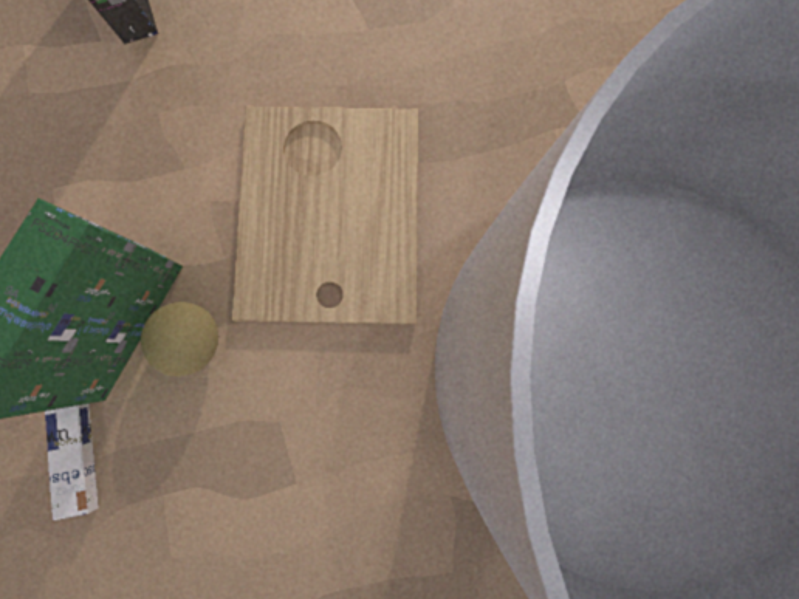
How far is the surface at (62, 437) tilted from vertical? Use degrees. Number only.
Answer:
90
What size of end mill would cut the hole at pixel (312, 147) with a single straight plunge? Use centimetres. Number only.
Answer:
3.5
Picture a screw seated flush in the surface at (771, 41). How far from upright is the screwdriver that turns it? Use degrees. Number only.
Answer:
90
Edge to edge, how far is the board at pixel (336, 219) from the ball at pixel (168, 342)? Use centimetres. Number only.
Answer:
0.9
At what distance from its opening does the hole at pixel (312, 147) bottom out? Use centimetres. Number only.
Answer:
0.5
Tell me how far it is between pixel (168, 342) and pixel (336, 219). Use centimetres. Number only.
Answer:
11.3
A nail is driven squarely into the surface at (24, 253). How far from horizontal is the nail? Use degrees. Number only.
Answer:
90
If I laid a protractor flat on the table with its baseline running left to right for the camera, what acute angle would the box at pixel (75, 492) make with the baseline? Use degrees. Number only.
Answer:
79
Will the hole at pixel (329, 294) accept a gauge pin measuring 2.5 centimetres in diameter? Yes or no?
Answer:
No
